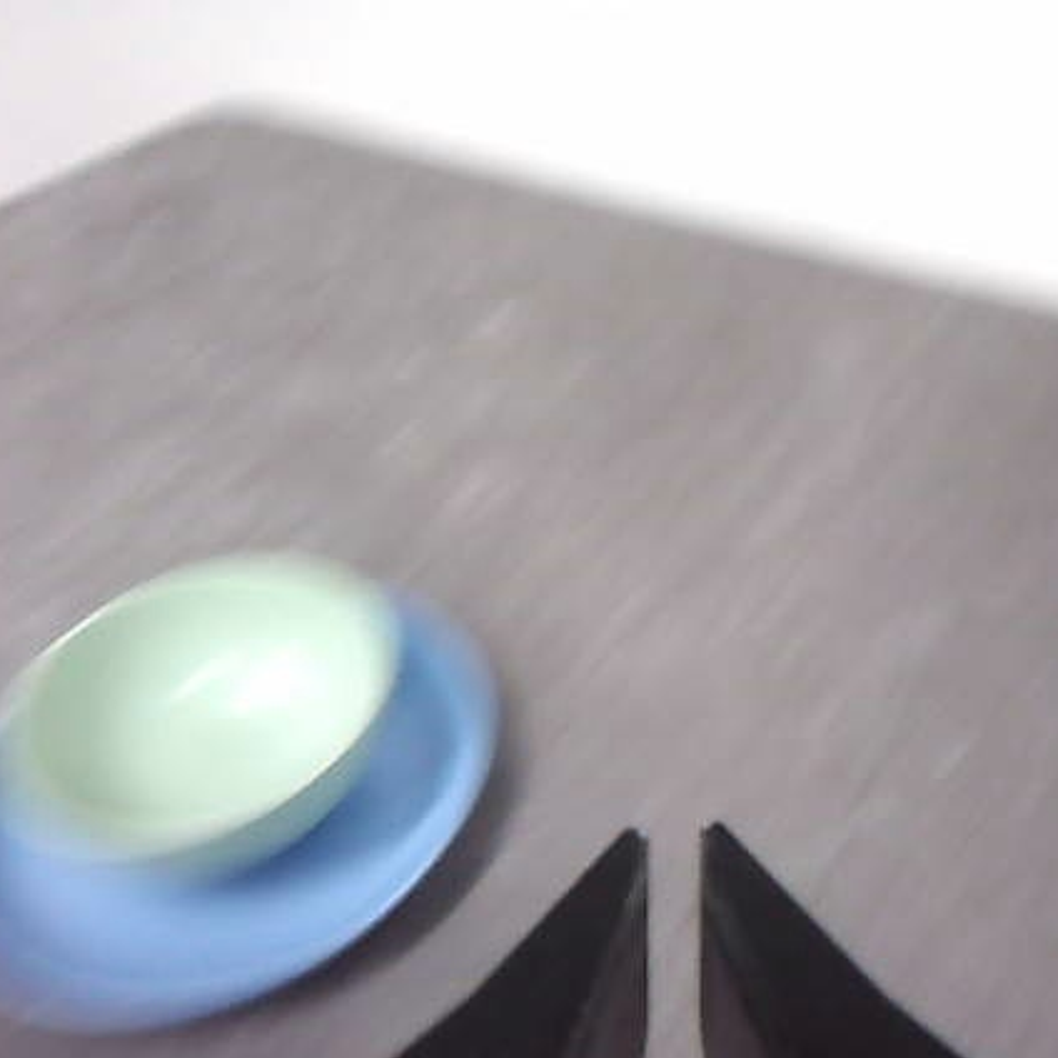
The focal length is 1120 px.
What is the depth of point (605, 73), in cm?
81.7
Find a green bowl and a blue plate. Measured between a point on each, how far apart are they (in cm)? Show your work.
Green bowl: pixel (185, 734), depth ≈ 46.0 cm
Blue plate: pixel (68, 946), depth ≈ 39.8 cm
Difference in the image plane ≈ 6.9 cm
Depth difference = 46.0 − 39.8 = 6.2 cm
Straight-line distance = √(difference in the image plane² + depth difference²) = √(6.9² + 6.2²) = 9.3 cm
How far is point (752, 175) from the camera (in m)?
0.811
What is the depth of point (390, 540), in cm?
57.6
